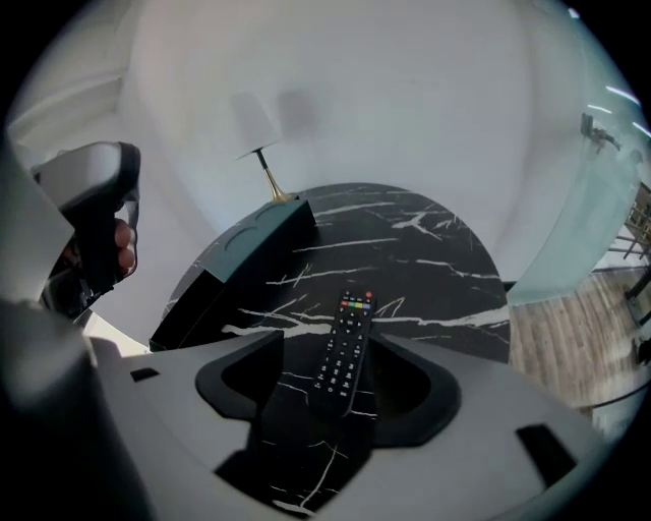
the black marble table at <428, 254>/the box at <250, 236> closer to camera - The black marble table
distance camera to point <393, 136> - 37.0 cm
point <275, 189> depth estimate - 47.5 cm
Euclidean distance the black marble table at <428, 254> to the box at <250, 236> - 31.2 cm
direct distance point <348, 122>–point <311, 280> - 47.8 cm
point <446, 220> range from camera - 25.2 cm
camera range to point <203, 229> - 103.9 cm
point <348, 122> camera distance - 37.8 cm
